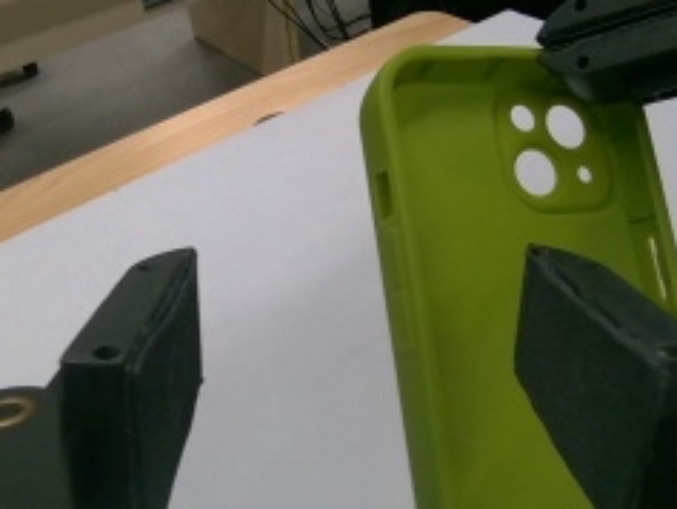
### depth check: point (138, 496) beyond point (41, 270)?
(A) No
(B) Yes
(A) No

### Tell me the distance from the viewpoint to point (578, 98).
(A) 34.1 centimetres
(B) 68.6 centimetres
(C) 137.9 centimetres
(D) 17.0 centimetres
(D) 17.0 centimetres

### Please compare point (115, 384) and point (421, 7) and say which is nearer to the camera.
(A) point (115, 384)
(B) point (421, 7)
(A) point (115, 384)

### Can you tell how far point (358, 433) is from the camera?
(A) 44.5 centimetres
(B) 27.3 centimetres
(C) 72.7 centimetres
(B) 27.3 centimetres

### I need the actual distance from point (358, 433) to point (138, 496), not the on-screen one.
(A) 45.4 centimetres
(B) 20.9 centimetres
(B) 20.9 centimetres

